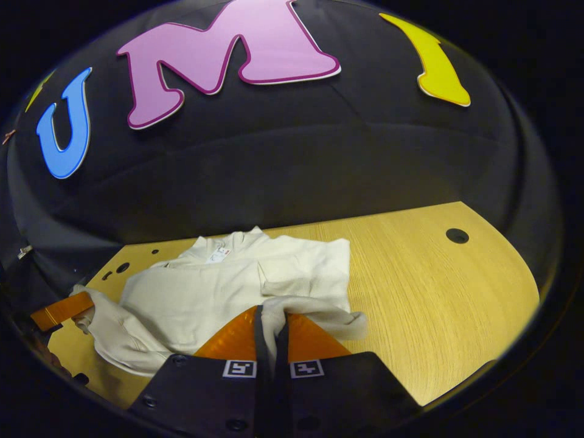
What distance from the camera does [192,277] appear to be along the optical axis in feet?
1.019

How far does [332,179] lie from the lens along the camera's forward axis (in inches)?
14.06

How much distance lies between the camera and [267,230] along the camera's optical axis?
1.476 ft

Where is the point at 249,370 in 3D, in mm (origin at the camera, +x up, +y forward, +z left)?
(-72, 56, 15)

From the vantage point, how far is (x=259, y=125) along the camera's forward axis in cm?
27.2

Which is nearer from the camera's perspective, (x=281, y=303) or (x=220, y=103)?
(x=281, y=303)

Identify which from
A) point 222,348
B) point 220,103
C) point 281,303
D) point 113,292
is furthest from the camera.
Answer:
point 113,292

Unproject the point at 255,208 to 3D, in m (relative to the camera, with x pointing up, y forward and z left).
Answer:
(0.025, 0.401, 0.076)

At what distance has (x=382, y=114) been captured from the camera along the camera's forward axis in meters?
0.262

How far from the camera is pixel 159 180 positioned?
0.322m

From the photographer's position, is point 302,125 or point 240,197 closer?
point 302,125

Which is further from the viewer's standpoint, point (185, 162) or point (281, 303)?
point (185, 162)

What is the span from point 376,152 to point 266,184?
21.9 cm

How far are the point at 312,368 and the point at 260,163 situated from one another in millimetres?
326

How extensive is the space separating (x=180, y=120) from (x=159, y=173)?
135 millimetres

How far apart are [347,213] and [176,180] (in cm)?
36.7

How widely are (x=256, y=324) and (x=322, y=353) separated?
5.1cm

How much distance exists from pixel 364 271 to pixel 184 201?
1.247ft

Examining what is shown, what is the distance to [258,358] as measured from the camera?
0.072 meters

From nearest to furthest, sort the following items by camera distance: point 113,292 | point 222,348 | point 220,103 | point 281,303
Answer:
1. point 222,348
2. point 281,303
3. point 220,103
4. point 113,292

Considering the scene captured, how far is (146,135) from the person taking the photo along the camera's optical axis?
0.244m

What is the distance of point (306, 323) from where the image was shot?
4.60 inches

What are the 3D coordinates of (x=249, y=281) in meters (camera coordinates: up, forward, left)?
(-0.112, 0.289, 0.066)
